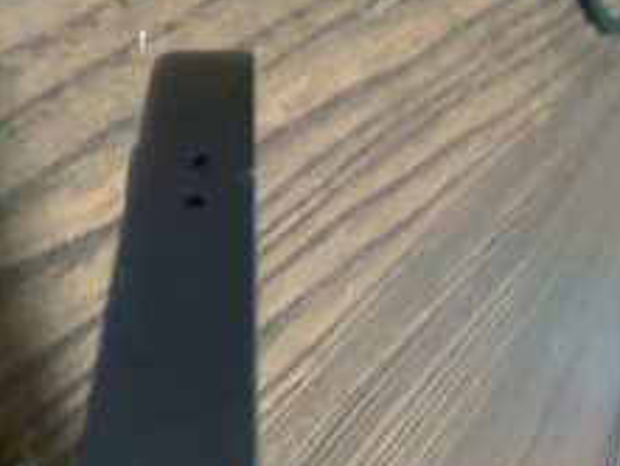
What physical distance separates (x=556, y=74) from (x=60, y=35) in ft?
0.625

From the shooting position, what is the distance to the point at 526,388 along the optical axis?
0.293 meters

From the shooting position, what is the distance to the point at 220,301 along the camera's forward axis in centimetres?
7.9

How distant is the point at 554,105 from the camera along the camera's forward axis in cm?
26.7

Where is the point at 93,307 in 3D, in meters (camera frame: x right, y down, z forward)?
(-0.028, 0.009, 0.114)

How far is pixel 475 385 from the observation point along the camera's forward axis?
251mm

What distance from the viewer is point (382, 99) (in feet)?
0.570

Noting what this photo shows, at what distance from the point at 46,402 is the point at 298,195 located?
6.0cm

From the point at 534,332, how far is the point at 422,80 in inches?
5.12

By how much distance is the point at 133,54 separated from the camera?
0.113 metres

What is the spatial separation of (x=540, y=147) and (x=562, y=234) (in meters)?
0.048

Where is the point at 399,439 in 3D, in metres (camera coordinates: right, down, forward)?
(0.020, 0.047, 0.208)

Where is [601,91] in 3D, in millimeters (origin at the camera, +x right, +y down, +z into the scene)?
(94, -46, 311)

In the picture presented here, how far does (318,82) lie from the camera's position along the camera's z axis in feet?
0.500

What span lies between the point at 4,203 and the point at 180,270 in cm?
2.9

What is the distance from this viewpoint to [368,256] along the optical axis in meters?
0.180

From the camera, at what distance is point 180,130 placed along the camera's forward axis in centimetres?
9.8
